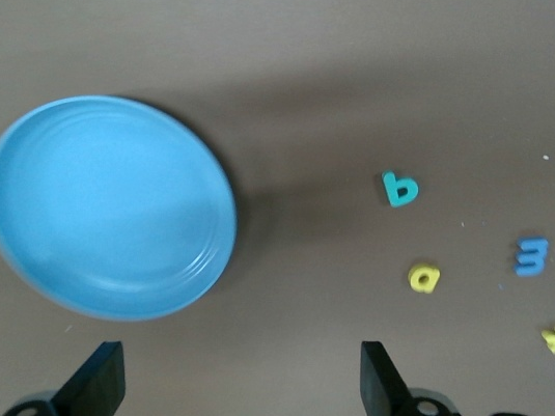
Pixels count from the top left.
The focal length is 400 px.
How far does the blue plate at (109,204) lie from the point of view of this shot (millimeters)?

The camera is 330 millimeters from the blue plate at (109,204).

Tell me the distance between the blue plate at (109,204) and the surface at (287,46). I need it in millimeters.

My estimate is 191 millimeters.

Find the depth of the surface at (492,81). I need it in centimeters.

30.8 centimeters.

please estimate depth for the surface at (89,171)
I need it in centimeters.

Estimated at 31.7 centimeters.

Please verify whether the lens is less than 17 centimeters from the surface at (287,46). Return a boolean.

false

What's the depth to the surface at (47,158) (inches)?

Estimated at 12.1 inches.

